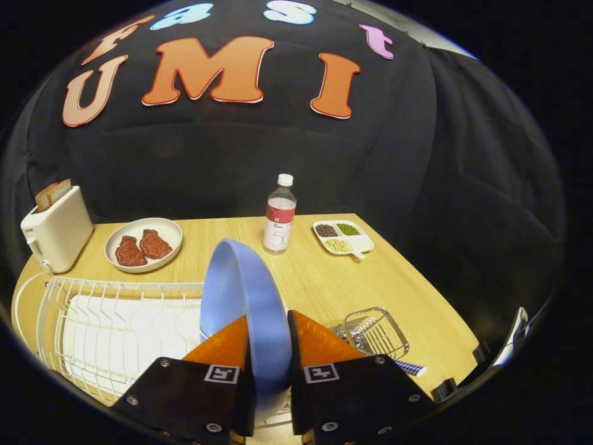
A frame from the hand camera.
Give me the range from the camera to the dish rack at column 117, row 322. 176 millimetres
I need to know: is the spot at pixel column 346, row 257 over 820 millimetres from the camera? Reply YES or NO. NO
Can you tell how far the spot at pixel column 194, row 244 is from the camera? 416 millimetres
Checking: how far is the spot at pixel column 141, row 361 from my camera right now? 140 millimetres
How much deeper does the spot at pixel column 316, row 118 sit in the image than the spot at pixel column 275, row 224? 133 millimetres
What's the distance to the spot at pixel column 387, row 138 from the camera position? 631 millimetres
Let me know the depth of the spot at pixel column 271, row 114. 482 millimetres
